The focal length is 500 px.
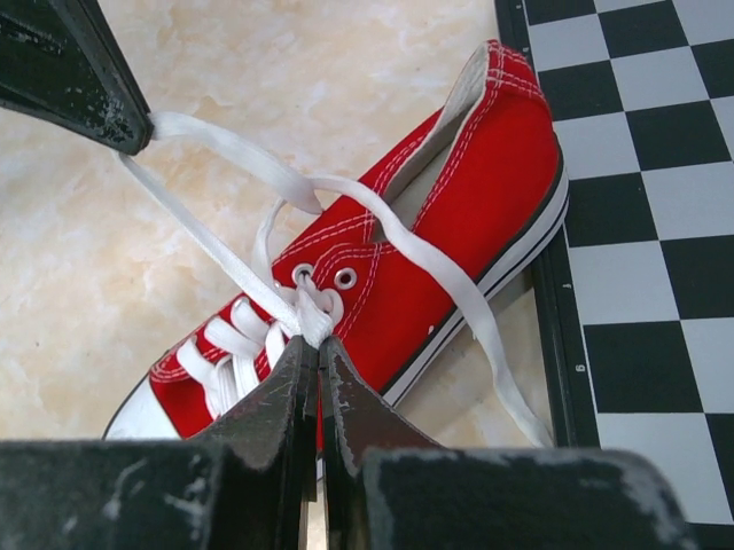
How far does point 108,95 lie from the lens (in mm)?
150

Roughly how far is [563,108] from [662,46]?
5.9 centimetres

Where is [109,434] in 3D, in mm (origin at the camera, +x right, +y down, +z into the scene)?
(-116, 72, 214)

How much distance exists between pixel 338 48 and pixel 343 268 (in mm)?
214

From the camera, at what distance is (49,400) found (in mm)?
267

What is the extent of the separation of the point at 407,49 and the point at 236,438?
1.012 feet

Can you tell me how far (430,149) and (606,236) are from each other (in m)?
0.088

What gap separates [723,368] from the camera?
19.1 centimetres

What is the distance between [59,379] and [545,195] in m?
0.274

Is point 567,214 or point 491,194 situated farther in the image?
point 567,214

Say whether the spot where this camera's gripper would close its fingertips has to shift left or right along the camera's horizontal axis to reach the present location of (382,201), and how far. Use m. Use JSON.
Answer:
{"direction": "right", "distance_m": 0.020}

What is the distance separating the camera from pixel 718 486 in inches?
6.92

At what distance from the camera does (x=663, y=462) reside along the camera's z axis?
182mm

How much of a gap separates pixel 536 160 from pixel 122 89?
0.152 meters

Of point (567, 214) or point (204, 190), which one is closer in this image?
point (567, 214)

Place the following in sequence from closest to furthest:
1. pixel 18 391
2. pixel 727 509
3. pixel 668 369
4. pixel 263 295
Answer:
pixel 263 295, pixel 727 509, pixel 668 369, pixel 18 391

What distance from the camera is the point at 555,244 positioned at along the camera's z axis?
225mm

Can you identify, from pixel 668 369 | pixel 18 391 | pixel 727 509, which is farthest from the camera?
pixel 18 391

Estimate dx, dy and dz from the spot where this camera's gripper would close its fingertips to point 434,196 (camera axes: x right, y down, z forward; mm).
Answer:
(41, -53, 52)

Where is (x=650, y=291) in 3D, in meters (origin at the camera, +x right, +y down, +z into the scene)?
(0.115, 0.007, 0.208)

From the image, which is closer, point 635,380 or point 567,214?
point 635,380

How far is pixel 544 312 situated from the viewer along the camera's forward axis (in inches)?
8.42

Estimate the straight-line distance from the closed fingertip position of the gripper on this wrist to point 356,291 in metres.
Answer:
0.047

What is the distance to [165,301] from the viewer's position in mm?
280

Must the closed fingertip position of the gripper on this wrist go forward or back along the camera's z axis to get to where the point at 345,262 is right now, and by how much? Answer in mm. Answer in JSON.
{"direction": "forward", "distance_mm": 44}

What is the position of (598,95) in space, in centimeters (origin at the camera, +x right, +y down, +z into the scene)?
(11.5, -9.0, 25.5)

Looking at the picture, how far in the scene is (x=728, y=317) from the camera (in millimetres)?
198
